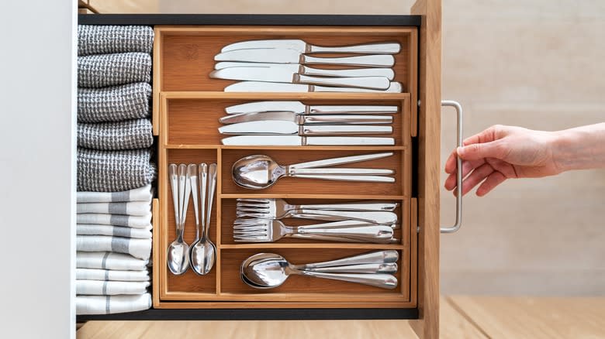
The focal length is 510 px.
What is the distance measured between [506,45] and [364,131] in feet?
1.85

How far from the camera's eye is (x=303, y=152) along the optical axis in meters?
0.91

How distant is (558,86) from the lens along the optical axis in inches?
48.5

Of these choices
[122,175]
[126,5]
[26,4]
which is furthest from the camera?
[126,5]

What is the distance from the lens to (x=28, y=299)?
24.6 inches

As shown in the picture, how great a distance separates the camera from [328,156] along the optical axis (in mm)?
907

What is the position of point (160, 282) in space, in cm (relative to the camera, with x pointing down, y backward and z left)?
(19, -86, 24)

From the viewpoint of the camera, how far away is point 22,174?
0.61 m

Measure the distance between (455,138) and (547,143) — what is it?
36 cm

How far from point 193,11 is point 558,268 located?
1100 mm

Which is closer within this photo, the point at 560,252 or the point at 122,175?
the point at 122,175

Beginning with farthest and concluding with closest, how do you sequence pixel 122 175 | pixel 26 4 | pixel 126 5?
pixel 126 5 > pixel 122 175 > pixel 26 4

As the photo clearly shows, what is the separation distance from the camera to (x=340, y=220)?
2.94 feet

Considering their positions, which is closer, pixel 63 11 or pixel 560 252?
pixel 63 11

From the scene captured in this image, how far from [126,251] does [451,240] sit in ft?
2.54

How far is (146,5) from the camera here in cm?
118

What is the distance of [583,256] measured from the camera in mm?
1257

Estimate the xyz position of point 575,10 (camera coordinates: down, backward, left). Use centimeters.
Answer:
(-39, -124, -67)

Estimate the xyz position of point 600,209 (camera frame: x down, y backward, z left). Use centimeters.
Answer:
(10, -125, -74)

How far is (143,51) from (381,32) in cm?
41

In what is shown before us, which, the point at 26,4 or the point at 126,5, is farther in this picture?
the point at 126,5

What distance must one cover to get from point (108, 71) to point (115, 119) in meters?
0.08

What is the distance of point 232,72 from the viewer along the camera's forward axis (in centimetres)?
89
